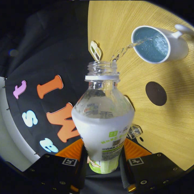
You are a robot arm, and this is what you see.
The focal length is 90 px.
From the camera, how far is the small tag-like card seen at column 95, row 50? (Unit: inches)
20.5 inches

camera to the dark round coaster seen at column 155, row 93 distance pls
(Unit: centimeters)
26.0 centimeters

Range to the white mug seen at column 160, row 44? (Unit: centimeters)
12.3 centimeters

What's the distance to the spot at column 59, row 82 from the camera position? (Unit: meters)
0.764 meters

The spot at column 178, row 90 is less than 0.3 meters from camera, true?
yes

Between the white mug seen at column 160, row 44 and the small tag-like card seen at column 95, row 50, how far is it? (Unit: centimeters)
47.8 centimeters

